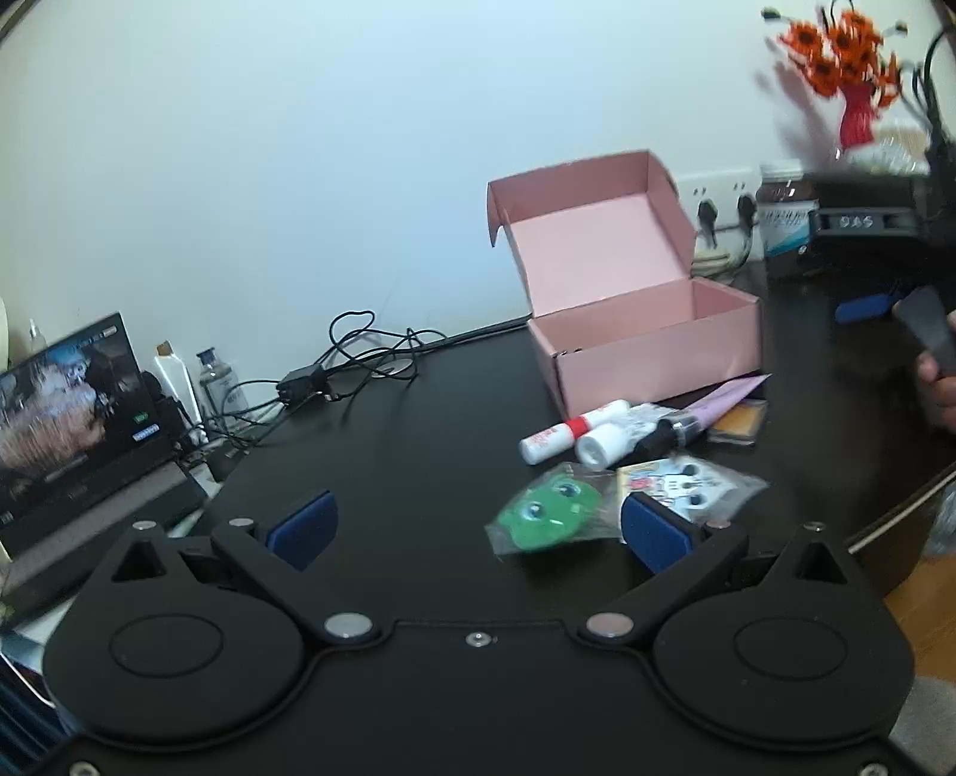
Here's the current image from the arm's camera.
<question>Let me know whether the green toy packet exceeds 0.1 m in width.</question>
<answer>No</answer>
<question>how far away is the pink cardboard box from the camera in this shot
(Unit: metres)</question>
<answer>About 0.426 m</answer>
<question>How far is the green toy packet at (569, 505) located from the pink cardboard box at (602, 238)? (Unit: metres)</question>
<answer>About 0.310 m</answer>
<question>What's farther from the viewpoint: the green toy packet or the laptop?</question>
<answer>The laptop</answer>
